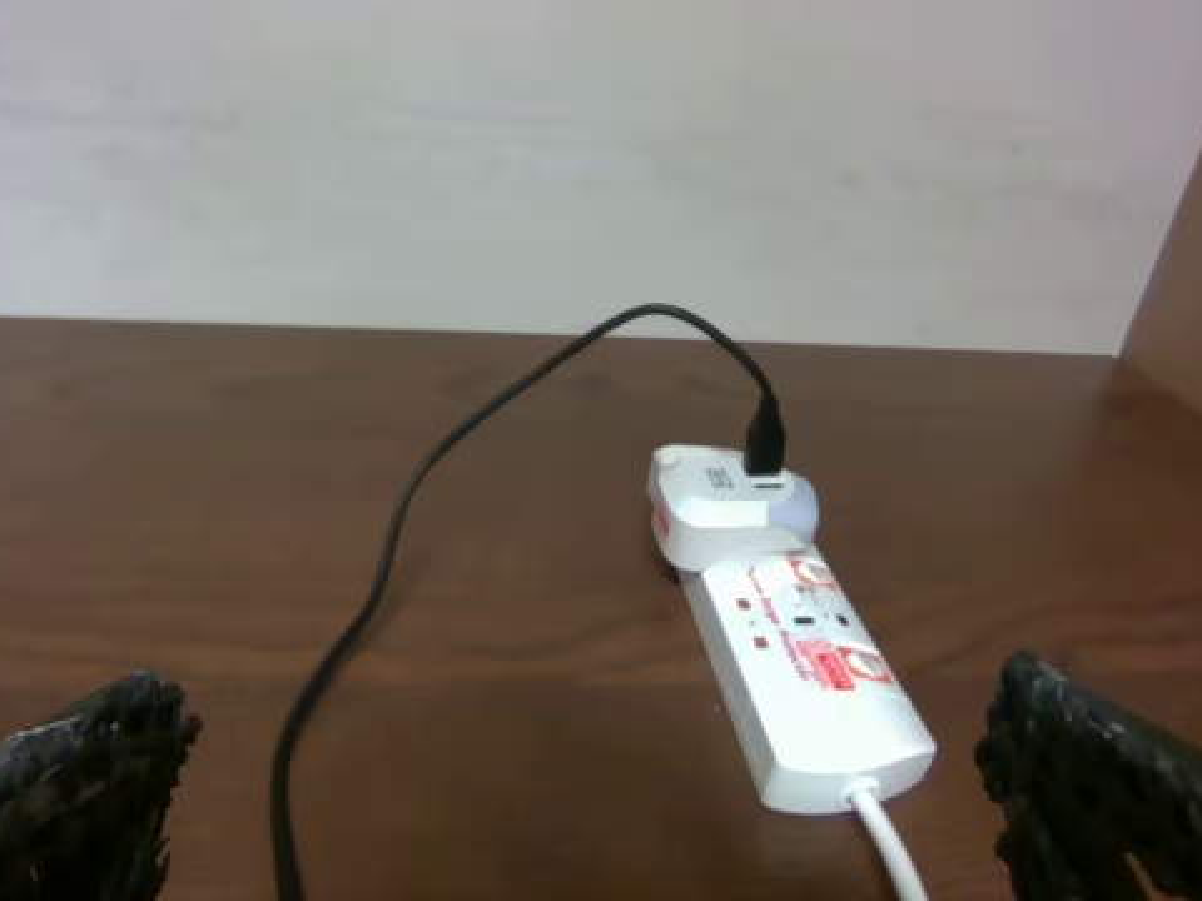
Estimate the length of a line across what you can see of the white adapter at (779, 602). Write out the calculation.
Physical size: about 15.1 cm
Edge pixels: (718, 449), (856, 791)
Apparent size = sqrt((856 - 718)^2 + (791 - 449)^2) = 369 px
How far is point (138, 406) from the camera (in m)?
0.488
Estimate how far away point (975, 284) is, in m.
0.651
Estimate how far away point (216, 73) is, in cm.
51.8
